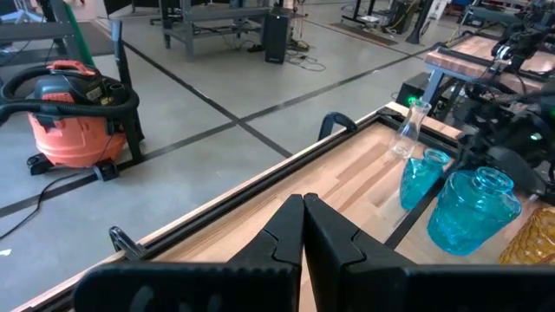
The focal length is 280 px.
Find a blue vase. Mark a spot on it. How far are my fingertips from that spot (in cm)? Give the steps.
Where the fingertips would meet: at (305, 207), depth ≈ 11.0 cm
Blue vase: at (479, 204), depth ≈ 27.5 cm
Forward = object depth - fingertip depth = 27.5 - 11.0 = 16.5 cm
Right of the fingertips ≈ 18.8 cm
Down from the fingertips ≈ 2.6 cm
Straight-line distance = sqrt(forward^2 + right^2 + down^2) = sqrt(16.5^2 + 18.8^2 + 2.6^2) = 25.1 cm
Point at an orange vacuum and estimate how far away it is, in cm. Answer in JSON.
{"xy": [81, 108], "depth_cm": 144.1}
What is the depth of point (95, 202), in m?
1.556
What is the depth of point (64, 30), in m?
2.353
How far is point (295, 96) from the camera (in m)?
2.998
